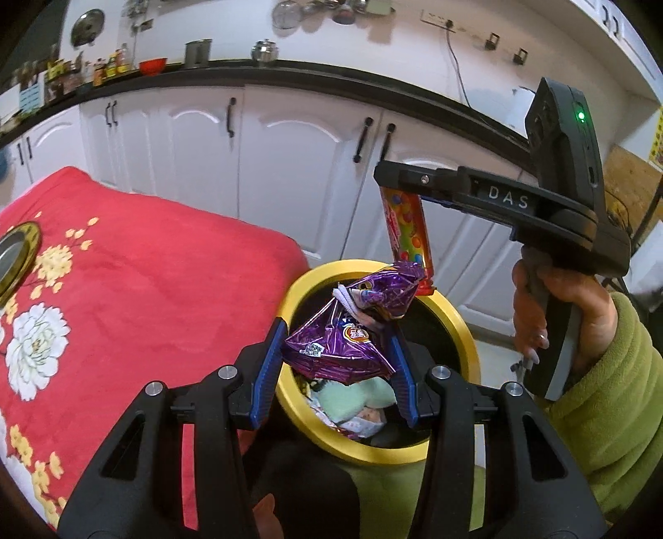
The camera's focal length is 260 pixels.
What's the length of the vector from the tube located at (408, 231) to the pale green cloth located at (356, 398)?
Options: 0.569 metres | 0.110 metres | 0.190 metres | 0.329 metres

0.329 metres

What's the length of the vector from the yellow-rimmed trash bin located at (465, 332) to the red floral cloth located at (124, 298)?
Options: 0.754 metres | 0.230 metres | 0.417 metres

0.417 metres

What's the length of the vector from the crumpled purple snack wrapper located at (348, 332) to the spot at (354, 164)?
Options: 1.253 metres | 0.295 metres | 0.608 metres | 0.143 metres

0.608 metres

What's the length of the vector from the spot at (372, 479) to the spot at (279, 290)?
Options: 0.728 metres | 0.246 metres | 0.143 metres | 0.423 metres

0.246 metres

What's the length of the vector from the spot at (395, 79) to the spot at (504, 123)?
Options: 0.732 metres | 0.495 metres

0.495 metres

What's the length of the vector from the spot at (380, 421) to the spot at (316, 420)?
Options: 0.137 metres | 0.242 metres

0.242 metres

